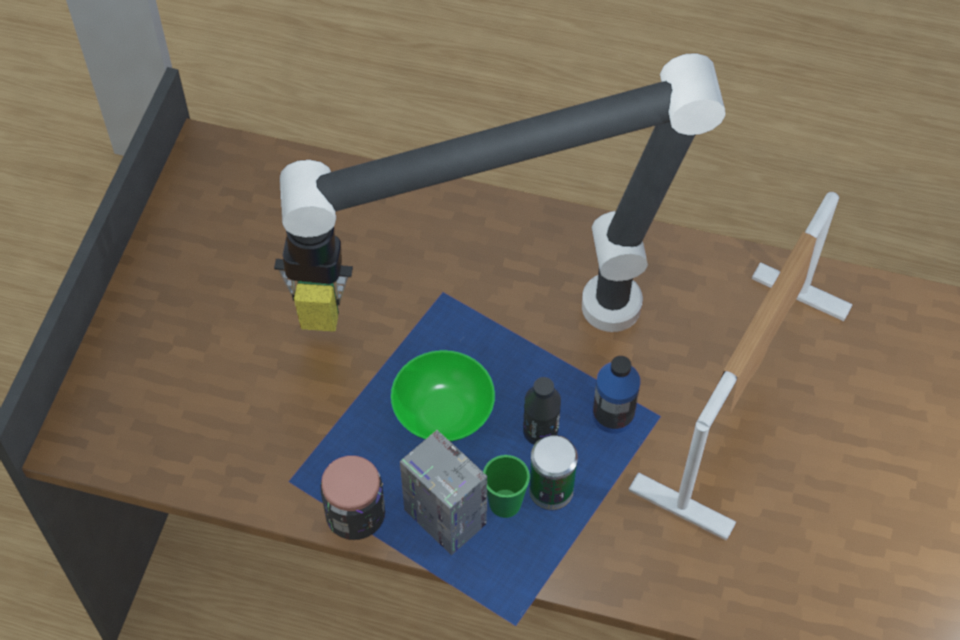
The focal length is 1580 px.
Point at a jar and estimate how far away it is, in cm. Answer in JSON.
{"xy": [352, 498], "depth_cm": 222.0}
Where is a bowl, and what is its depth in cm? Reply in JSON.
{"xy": [443, 395], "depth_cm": 243.0}
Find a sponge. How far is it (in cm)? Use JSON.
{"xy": [316, 306], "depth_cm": 238.2}
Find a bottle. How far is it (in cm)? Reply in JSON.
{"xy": [541, 410], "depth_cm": 230.2}
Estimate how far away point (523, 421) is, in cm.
237.3
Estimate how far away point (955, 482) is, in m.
2.36
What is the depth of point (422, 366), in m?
2.42
